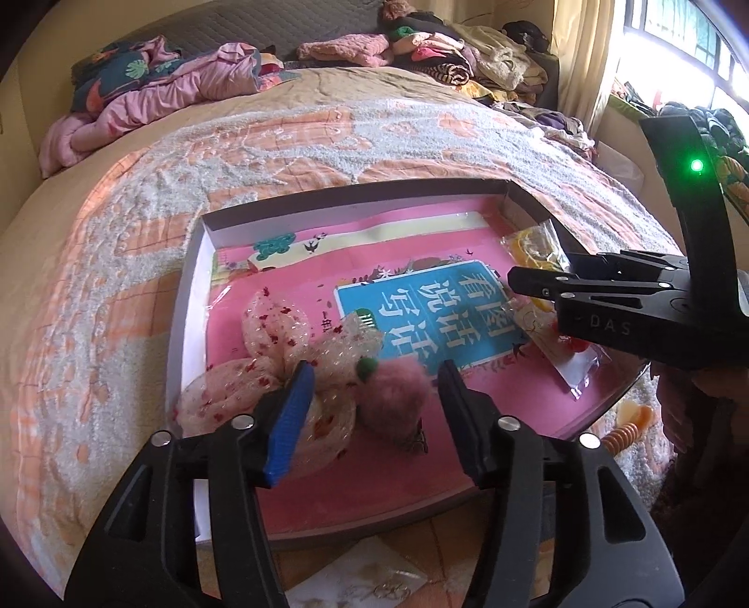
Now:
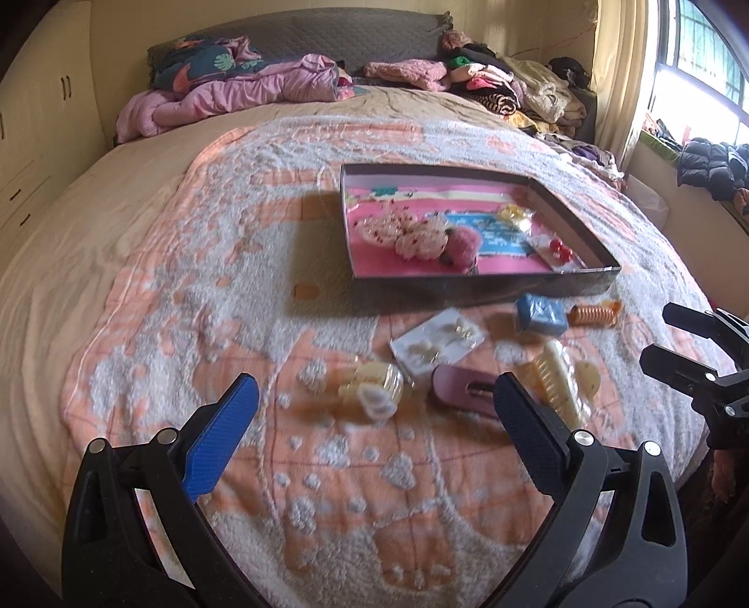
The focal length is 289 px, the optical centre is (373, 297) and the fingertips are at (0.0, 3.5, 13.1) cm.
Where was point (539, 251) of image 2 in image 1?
[534, 337]
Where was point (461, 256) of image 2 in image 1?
[390, 432]
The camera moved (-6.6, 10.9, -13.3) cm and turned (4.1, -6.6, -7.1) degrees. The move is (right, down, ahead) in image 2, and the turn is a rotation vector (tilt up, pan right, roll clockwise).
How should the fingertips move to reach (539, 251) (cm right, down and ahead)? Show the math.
Match in image 1: (534, 337)
Lens distortion: too large to triangulate
Estimated depth: about 28.9 cm
Right of the camera: about 19.0 cm
Down from the camera: about -5.3 cm
From the fingertips = (right, down, depth) - fingertips = (19.0, -5.3, 28.9) - (0.0, 3.5, 13.1) = (19.0, -8.8, 15.8) cm
Between the fingers? no
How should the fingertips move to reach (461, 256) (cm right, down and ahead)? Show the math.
Match in image 1: (390, 432)
Lens distortion: small
With the camera's turn undone = (390, 432) rotated by (-4.1, 6.6, 7.1) degrees = (406, 463)
Shift in y = 463 - 256 = 207 px
Pixels from centre = 463 - 297 = 166 px
Depth = (focal length * move down - pixels from centre * move ahead) / shift = (289 * 10.9 - 166 * (-13.3)) / 207 = (3150.1 - (-2207.8)) / 207 = 5357.9 / 207 = 25.9 cm
Right of the camera: about 8.2 cm
Down from the camera: about -3.8 cm
From the fingertips = (right, down, depth) - fingertips = (8.2, -3.8, 25.9) - (0.0, 3.5, 13.1) = (8.2, -7.3, 12.8) cm
Between the fingers? no
